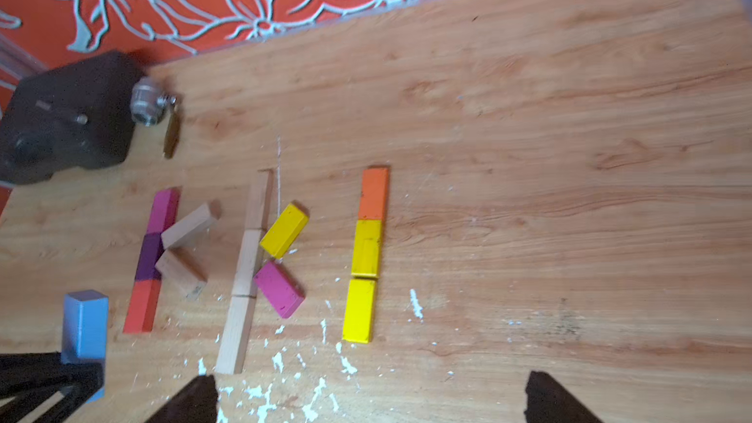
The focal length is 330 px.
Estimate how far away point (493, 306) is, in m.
0.321
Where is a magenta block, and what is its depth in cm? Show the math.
Pixel: (282, 294)
Edge pixels: (261, 269), (295, 309)
Apparent span = sqrt((295 - 261)^2 + (309 - 269)^2) = 52 px
Physical span ≈ 6.3 cm
Depth = focal length * physical span / apparent span = 330 * 6.3 / 52 = 40.0 cm
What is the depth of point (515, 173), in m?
0.364
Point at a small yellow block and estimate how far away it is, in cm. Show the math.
Pixel: (286, 229)
Edge pixels: (268, 252), (300, 210)
Apparent span = sqrt((300 - 268)^2 + (252 - 210)^2) = 53 px
Physical span ≈ 6.1 cm
Depth = focal length * physical span / apparent span = 330 * 6.1 / 53 = 38.0 cm
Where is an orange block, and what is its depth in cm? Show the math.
Pixel: (377, 174)
Edge pixels: (371, 219), (377, 167)
Apparent span = sqrt((377 - 371)^2 + (219 - 167)^2) = 52 px
Physical span ≈ 6.2 cm
Depth = focal length * physical span / apparent span = 330 * 6.2 / 52 = 39.3 cm
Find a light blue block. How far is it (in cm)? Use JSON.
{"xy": [84, 304], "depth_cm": 23.1}
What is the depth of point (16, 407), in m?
0.194
